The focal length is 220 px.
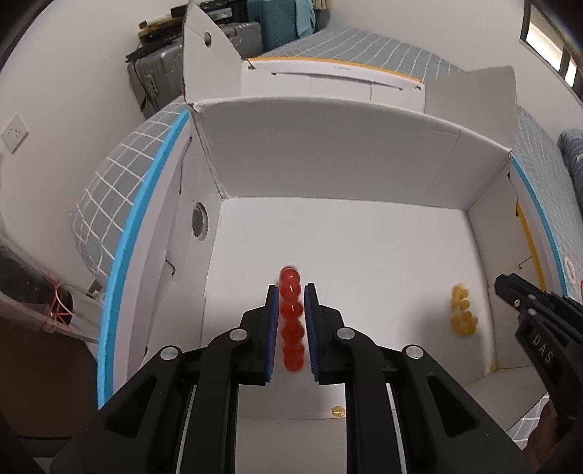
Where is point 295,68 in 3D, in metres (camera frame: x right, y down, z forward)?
(0.010, -0.295, 0.304)

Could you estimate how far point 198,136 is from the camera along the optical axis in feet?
0.539

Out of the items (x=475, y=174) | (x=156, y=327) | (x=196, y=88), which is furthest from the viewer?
(x=475, y=174)

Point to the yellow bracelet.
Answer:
(462, 310)

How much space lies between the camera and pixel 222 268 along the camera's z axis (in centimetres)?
20.9

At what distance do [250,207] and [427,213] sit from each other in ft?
0.701

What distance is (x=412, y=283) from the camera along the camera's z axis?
0.201 meters

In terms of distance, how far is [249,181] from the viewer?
22.5 centimetres

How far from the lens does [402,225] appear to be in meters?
0.232

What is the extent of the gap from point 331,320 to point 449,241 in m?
0.224

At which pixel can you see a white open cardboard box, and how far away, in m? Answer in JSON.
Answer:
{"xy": [346, 164], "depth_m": 0.200}

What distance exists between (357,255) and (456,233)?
146 mm

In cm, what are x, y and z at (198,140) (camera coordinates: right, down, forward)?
(-7.8, -8.5, 16.7)

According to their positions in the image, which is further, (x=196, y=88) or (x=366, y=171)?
(x=366, y=171)

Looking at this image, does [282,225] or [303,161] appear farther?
[282,225]

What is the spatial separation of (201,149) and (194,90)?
54 mm

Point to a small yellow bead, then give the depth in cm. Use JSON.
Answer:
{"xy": [338, 411], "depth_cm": 14.8}

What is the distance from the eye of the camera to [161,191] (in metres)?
0.117

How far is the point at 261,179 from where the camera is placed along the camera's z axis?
22.2 cm

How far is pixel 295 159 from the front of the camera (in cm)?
19.8

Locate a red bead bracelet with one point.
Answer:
[292,321]
